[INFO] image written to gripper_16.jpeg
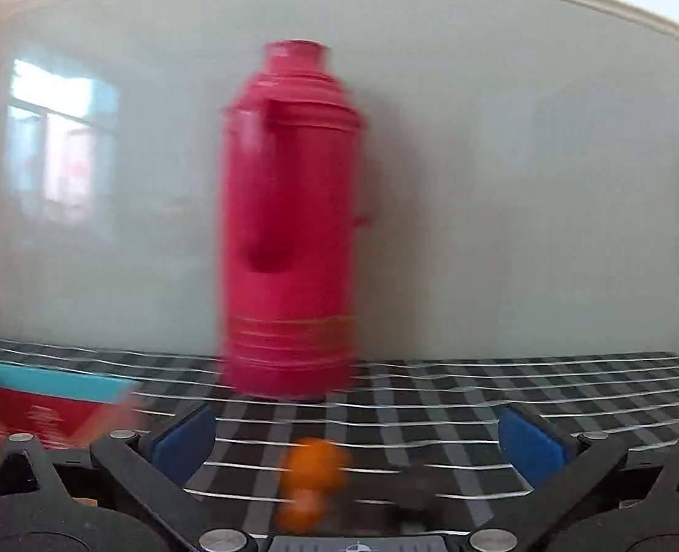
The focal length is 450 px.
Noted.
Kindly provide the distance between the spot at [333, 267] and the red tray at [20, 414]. roughly 12.4 inches
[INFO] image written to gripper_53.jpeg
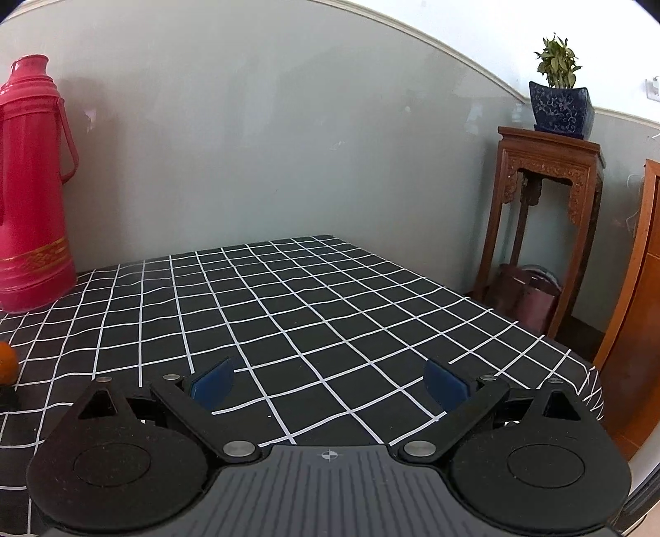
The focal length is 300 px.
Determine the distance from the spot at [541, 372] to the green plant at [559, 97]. roughly 31.9 inches
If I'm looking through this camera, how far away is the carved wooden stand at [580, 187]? roughly 21.8 inches
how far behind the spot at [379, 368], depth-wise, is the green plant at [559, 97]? roughly 11.9 inches
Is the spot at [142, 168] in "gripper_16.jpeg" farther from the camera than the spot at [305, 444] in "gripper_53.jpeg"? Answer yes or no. yes
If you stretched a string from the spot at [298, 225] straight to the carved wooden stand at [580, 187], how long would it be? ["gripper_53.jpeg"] roughly 28.1 inches
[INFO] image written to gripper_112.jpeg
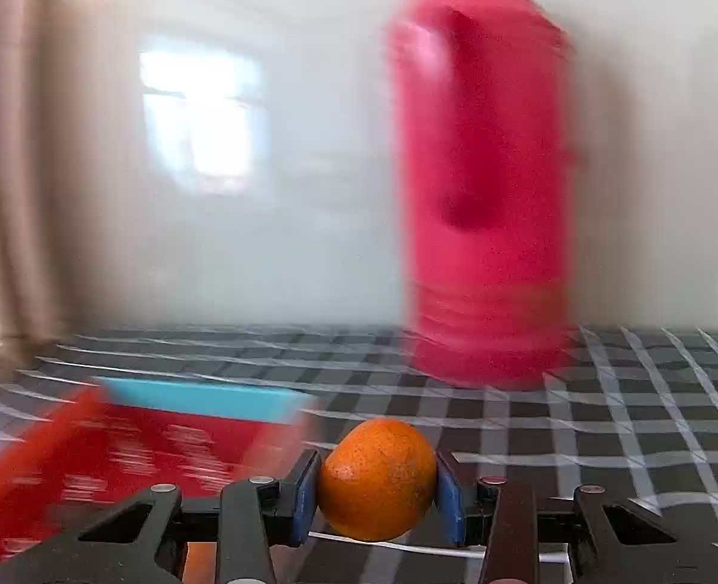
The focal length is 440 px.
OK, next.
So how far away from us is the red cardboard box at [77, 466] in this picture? roughly 9.4 inches
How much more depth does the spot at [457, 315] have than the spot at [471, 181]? roughly 1.8 inches
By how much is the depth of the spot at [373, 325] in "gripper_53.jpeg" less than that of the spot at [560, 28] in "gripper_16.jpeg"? 8.9 inches
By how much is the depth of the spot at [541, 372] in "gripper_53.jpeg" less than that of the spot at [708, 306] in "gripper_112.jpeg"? 6.1 inches
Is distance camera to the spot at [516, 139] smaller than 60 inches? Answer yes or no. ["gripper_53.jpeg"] yes
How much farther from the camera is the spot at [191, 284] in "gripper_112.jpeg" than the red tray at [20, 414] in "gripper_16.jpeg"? 10.4 inches
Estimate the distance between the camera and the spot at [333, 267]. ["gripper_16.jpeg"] roughly 17.3 inches
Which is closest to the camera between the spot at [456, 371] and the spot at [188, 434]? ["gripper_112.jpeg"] the spot at [188, 434]
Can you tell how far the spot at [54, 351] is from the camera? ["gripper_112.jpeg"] roughly 20.2 inches
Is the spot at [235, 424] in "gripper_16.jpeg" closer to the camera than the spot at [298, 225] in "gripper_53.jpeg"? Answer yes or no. yes
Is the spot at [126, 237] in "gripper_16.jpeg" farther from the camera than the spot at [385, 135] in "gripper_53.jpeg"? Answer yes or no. no
